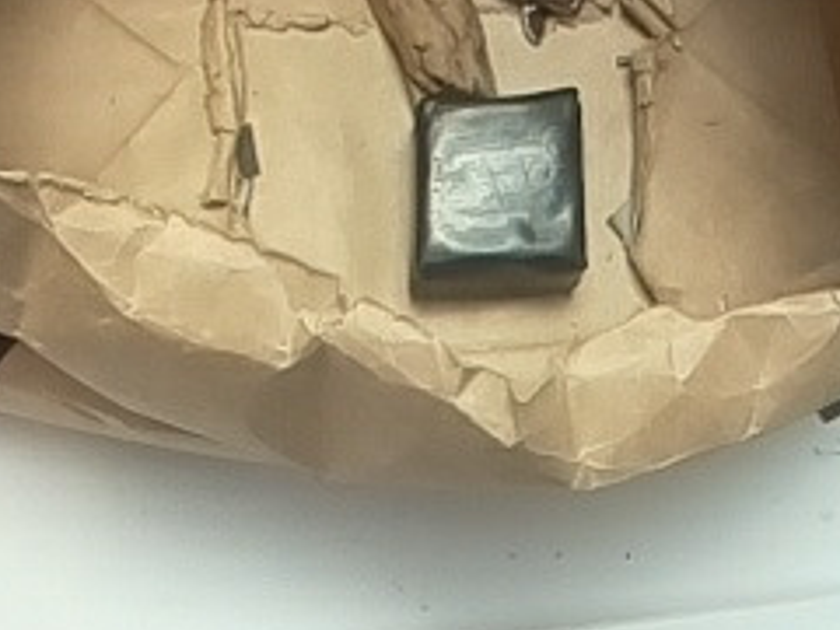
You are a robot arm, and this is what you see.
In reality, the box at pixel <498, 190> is 0.039 m wide.
